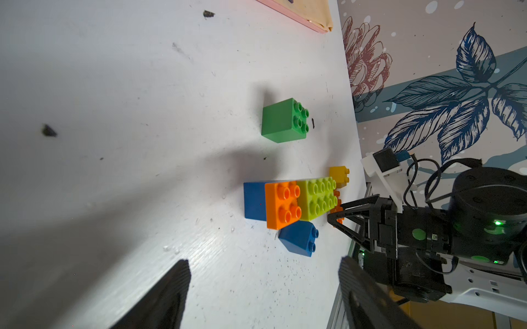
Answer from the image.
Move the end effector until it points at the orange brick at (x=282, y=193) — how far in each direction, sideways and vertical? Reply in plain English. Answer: 1.5 cm to the right and 0.8 cm up to line up with the orange brick at (x=282, y=193).
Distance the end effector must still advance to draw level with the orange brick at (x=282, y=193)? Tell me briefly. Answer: 4.7 cm from the fingertips.
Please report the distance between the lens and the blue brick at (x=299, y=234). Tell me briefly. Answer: I'd say 20.9 cm.
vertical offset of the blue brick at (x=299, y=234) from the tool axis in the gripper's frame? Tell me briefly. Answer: It's 7.6 cm down in the gripper's frame.
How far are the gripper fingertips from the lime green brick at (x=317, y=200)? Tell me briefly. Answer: Around 8.9 cm, I'd say.
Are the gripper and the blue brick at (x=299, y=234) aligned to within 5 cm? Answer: no
